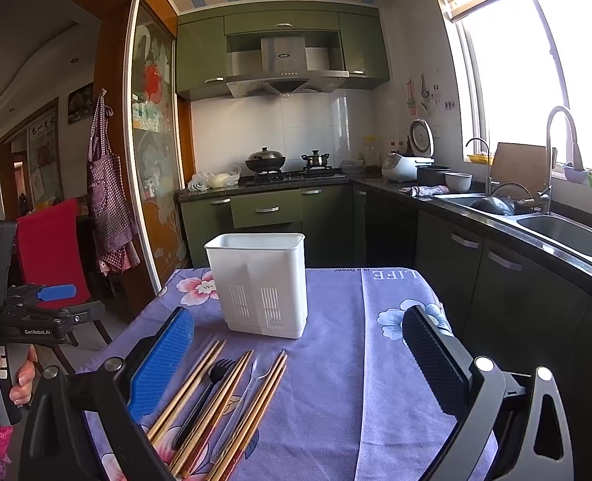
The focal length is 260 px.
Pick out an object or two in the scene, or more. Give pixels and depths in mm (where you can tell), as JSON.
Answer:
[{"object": "white slotted utensil holder", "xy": [260, 283], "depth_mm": 357}, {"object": "red-covered chair", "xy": [53, 248]}, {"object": "purple floral tablecloth", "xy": [350, 381], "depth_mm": 291}, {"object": "clear plastic utensil", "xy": [243, 399]}, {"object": "sink", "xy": [563, 231]}, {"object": "black plastic fork", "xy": [200, 398], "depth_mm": 269}]

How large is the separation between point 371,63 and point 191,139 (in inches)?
66.99

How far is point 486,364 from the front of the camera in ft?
0.20

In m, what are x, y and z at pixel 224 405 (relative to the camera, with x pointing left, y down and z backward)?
(0.089, 0.204, -0.261)

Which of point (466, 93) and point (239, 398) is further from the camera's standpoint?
point (466, 93)

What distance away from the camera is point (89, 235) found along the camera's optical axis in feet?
5.42

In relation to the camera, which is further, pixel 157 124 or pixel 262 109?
pixel 262 109

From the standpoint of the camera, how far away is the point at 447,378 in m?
0.07

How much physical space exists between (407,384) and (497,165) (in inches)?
48.65

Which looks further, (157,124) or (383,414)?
(157,124)

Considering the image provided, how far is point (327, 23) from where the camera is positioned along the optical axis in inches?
60.20

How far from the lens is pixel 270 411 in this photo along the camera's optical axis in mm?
256

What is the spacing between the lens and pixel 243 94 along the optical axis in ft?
6.39

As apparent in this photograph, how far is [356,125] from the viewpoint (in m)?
2.22

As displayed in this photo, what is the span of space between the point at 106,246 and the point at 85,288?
288mm

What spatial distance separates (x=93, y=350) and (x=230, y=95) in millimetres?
2328

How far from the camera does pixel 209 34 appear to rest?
1.47 meters

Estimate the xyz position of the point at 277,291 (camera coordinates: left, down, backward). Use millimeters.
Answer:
(26, 72, -356)
